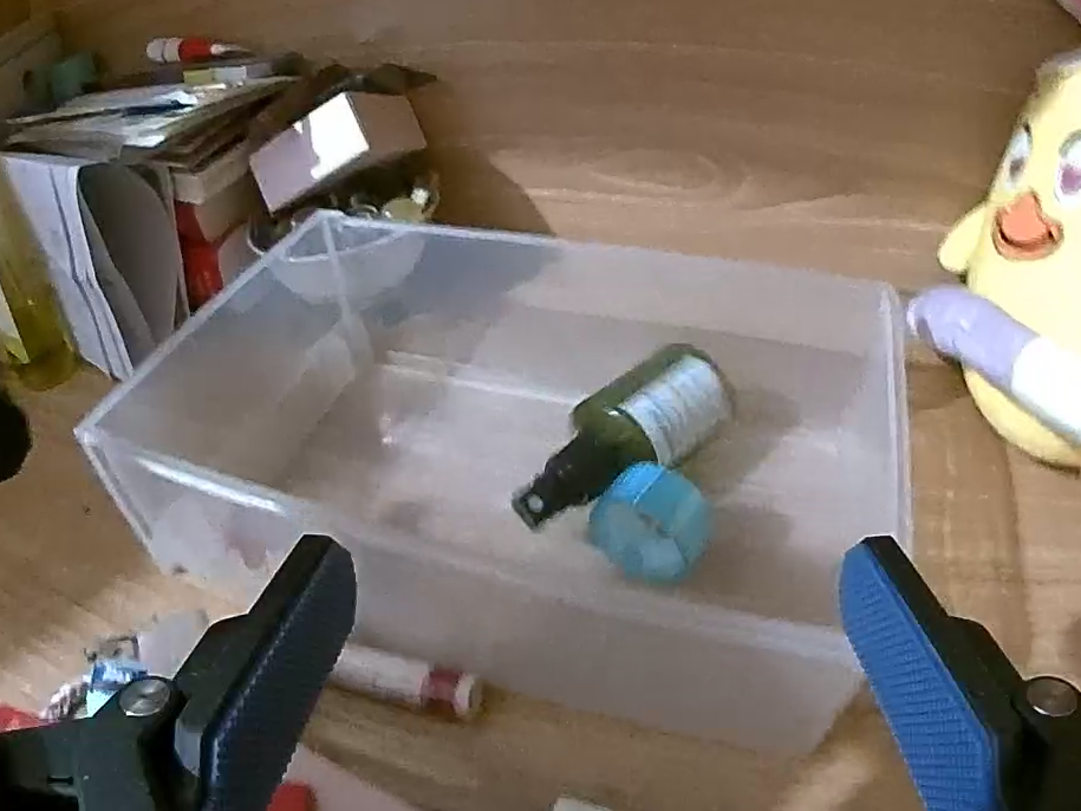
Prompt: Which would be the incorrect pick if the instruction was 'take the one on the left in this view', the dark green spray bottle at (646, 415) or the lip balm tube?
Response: the dark green spray bottle

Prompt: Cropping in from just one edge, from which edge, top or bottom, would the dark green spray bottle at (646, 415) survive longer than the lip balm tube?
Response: bottom

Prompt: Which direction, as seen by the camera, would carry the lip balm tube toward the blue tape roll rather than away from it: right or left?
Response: right

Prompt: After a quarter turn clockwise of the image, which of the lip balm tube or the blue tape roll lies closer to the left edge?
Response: the lip balm tube

